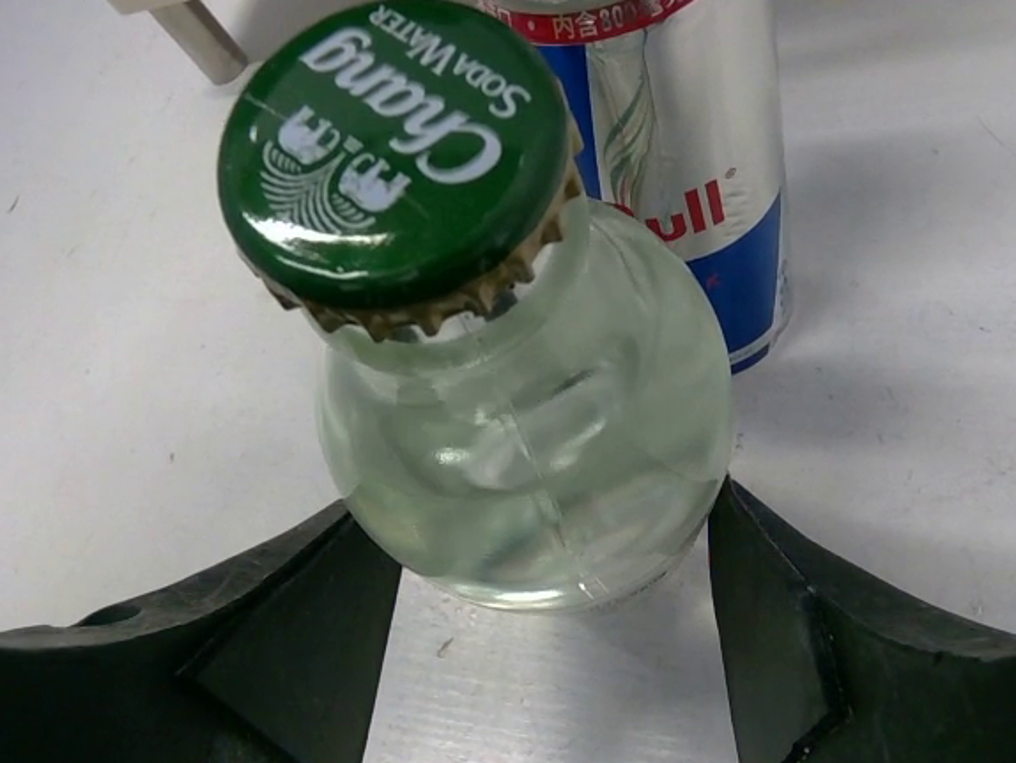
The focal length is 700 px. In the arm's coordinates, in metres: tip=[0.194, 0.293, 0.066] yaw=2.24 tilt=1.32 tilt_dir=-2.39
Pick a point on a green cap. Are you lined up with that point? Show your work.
Green cap: pixel (395, 149)
Spot straight below the gripper: (556, 497)
Gap right in the image ≈ 0.018 m (measured in the arm's xy plane; from this camera angle, the point appears left of the landing spot)
Gap up in the image ≈ 0.005 m
Image right, in the arm's axes = (cos(yaw), sin(yaw)) = (cos(2.24), sin(2.24)) = (-0.620, 0.784)
Image up, in the arm's axes = (-sin(yaw), cos(yaw)) = (-0.784, -0.620)
Move = gap right × image right + gap up × image up = 0.018 × (-0.620, 0.784) + 0.005 × (-0.784, -0.620) = (-0.015, 0.011) m
New position = tip + move = (0.194, 0.293) + (-0.015, 0.011) = (0.179, 0.304) m
Length of the move = √((-0.015)² + 0.011²) = 0.019 m
Lined up (within 0.02 m)? 0.019 < 0.02, so yes
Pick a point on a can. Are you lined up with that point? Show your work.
Can: pixel (666, 73)
Spot straight below the gripper: (556, 497)
Gap right in the image ≈ 0.037 m
Gap up in the image ≈ 0.058 m
Image right, in the arm's axes = (cos(yaw), sin(yaw)) = (cos(2.24), sin(2.24)) = (-0.620, 0.784)
Image up, in the arm's axes = (-sin(yaw), cos(yaw)) = (-0.784, -0.620)
Move = gap right × image right + gap up × image up = 0.037 × (-0.620, 0.784) + 0.058 × (-0.784, -0.620) = (-0.068, -0.007) m
New position = tip + move = (0.194, 0.293) + (-0.068, -0.007) = (0.126, 0.286) m
Length of the move = √((-0.068)² + (-0.007)²) = 0.068 m
Lined up (within 0.02 m)? 0.068 ≥ 0.02, so no
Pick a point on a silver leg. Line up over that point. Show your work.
Silver leg: pixel (186, 23)
Spot straight below the gripper: (556, 497)
Gap right in the image ≈ -0.215 m
Gap up in the image ≈ 0.278 m
Image right, in the arm's axes = (cos(yaw), sin(yaw)) = (cos(2.24), sin(2.24)) = (-0.620, 0.784)
Image up, in the arm's axes = (-sin(yaw), cos(yaw)) = (-0.784, -0.620)
Move = gap right × image right + gap up × image up = -0.215 × (-0.620, 0.784) + 0.278 × (-0.784, -0.620) = (-0.085, -0.341) m
New position = tip + move = (0.194, 0.293) + (-0.085, -0.341) = (0.109, -0.048) m
Length of the move = √((-0.085)² + (-0.341)²) = 0.351 m
Lined up before the move (within 0.02 m)? 0.351 ≥ 0.02, so no
